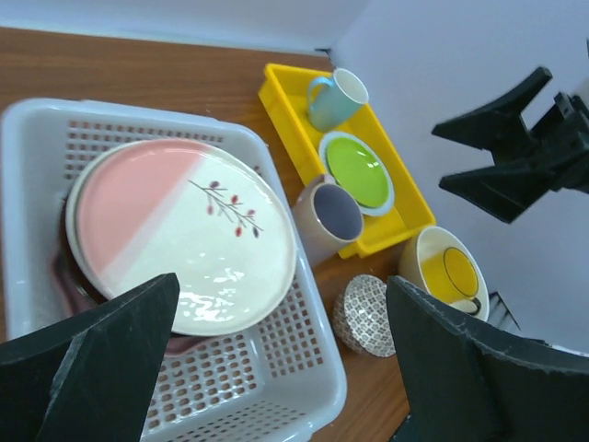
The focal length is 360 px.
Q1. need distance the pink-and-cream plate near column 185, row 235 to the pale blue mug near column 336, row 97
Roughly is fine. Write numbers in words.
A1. Forty-three centimetres

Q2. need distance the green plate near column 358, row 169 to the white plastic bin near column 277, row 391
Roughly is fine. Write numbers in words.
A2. Forty-three centimetres

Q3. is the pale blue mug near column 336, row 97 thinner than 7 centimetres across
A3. No

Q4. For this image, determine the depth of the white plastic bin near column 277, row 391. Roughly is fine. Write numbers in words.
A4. Forty centimetres

